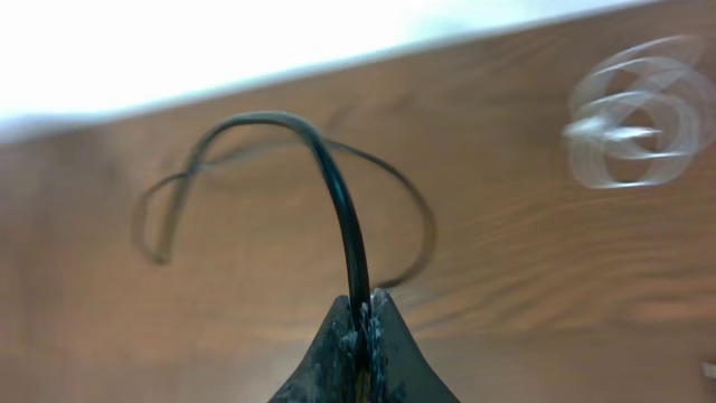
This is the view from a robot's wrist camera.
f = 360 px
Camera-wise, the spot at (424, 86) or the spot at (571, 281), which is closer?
The spot at (571, 281) is nearer.
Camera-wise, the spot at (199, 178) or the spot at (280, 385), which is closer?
The spot at (280, 385) is nearer.
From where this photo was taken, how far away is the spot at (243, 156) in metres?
Somewhere near 0.482 m.
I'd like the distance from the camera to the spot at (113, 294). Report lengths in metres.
About 0.470 m from the camera.
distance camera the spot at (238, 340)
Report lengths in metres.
It's 0.422 m away.
